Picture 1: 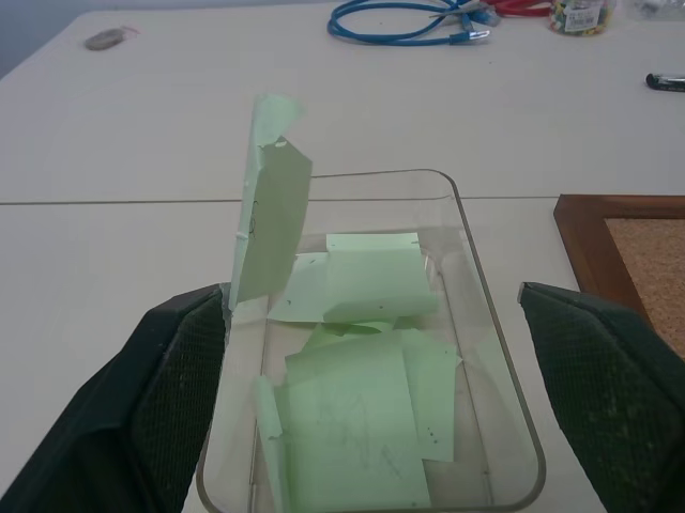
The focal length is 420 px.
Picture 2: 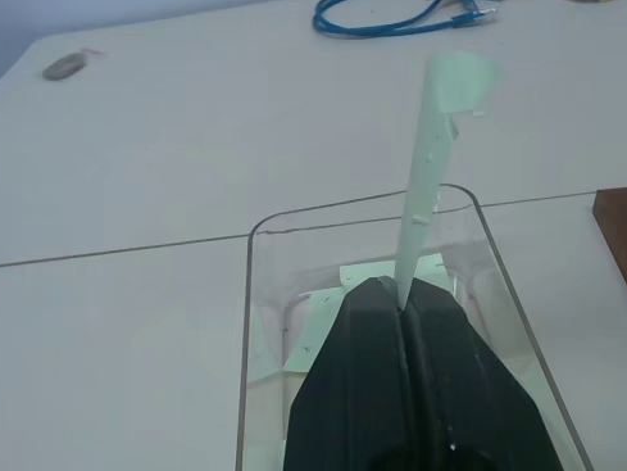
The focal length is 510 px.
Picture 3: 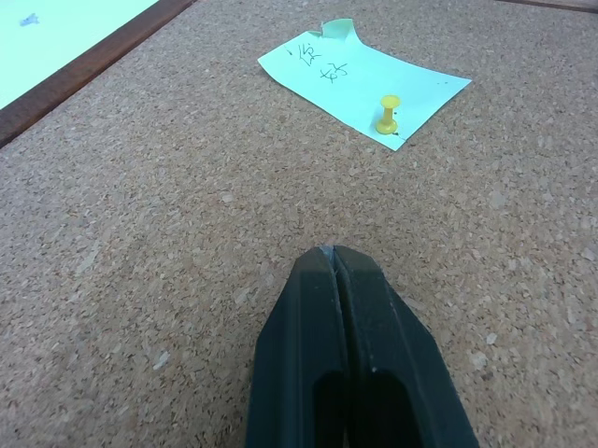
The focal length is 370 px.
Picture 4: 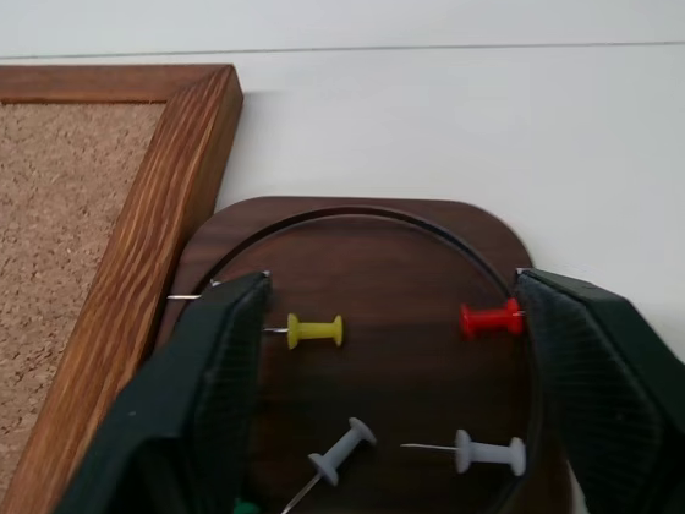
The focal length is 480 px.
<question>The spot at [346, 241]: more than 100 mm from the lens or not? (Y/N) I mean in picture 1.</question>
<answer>Y</answer>
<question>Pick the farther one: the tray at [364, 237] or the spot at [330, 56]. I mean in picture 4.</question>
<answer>The spot at [330, 56], I'd say.</answer>
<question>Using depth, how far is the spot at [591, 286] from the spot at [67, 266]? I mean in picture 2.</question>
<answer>Straight line: 305 mm.</answer>
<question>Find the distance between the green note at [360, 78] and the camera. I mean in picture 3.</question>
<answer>156 mm from the camera.</answer>
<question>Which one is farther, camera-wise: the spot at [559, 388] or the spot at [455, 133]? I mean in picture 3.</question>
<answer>That's the spot at [455, 133].</answer>
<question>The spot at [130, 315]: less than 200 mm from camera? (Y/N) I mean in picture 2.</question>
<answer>N</answer>
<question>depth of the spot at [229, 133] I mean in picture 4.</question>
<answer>I'd say 160 mm.</answer>
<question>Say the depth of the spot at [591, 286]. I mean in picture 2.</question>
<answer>231 mm or so.</answer>
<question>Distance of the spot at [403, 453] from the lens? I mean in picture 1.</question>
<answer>The spot at [403, 453] sits about 168 mm away.</answer>
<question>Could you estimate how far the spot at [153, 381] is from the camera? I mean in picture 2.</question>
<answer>It's 247 mm away.</answer>
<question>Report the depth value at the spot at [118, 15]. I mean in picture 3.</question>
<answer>It's about 238 mm away.</answer>
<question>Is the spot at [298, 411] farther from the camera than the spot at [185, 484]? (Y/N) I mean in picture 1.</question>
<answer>Y</answer>
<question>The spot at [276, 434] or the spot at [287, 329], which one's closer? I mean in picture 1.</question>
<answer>The spot at [276, 434] is nearer the lens.</answer>
